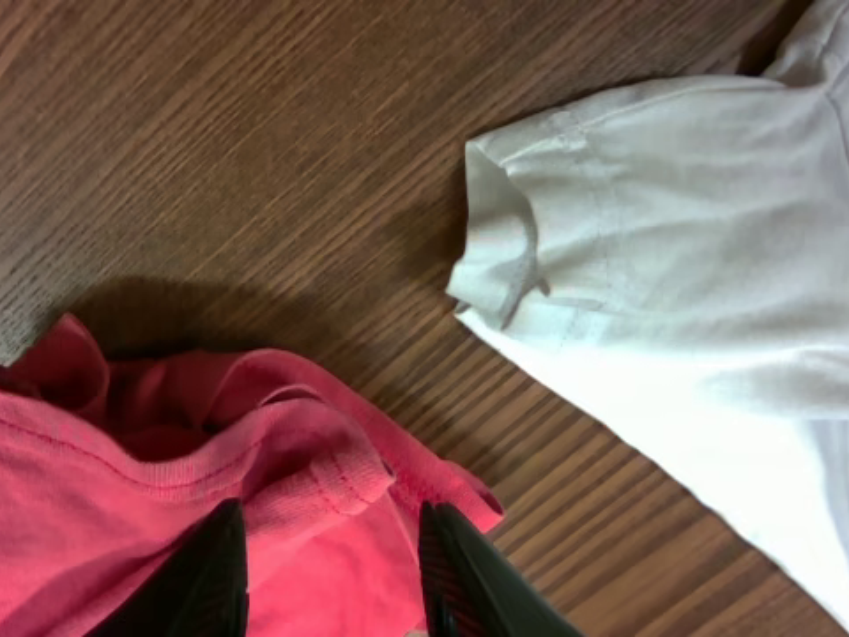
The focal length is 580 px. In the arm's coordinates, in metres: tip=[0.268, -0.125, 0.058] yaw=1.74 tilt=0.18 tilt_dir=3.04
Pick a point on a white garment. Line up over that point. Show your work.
White garment: at (683, 276)
Spot straight below the gripper: (338, 421)
Error right in the picture ≈ 0.087 m
Error up in the picture ≈ 0.032 m
Picture right, in the arm's axes = (cos(yaw), sin(yaw)) = (cos(1.74), sin(1.74)) = (-0.168, 0.986)
Picture up, in the arm's axes = (-sin(yaw), cos(yaw)) = (-0.986, -0.168)
Move = error right · picture right + error up · picture up = 0.087 · (-0.168, 0.986) + 0.032 · (-0.986, -0.168) = (-0.046, 0.080) m
Target = tip + move = (0.268, -0.125) + (-0.046, 0.080) = (0.222, -0.045) m
Length of the move = √((-0.046)² + 0.080²) = 0.092 m
Lined up to begin with (within 0.02 m)? 0.092 ≥ 0.02, so no
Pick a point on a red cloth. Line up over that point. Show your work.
Red cloth: at (98, 450)
Spot straight below the gripper: (338, 421)
Error right in the picture ≈ -0.054 m
Error up in the picture ≈ -0.005 m
Picture right, in the arm's axes = (cos(yaw), sin(yaw)) = (cos(1.74), sin(1.74)) = (-0.168, 0.986)
Picture up, in the arm's axes = (-sin(yaw), cos(yaw)) = (-0.986, -0.168)
Move = error right · picture right + error up · picture up = -0.054 · (-0.168, 0.986) + (-0.005) · (-0.986, -0.168) = (0.014, -0.052) m
Target = tip + move = (0.268, -0.125) + (0.014, -0.052) = (0.282, -0.177) m
Length of the move = √(0.014² + (-0.052)²) = 0.054 m
Lined up to begin with (within 0.02 m)? 0.054 ≥ 0.02, so no
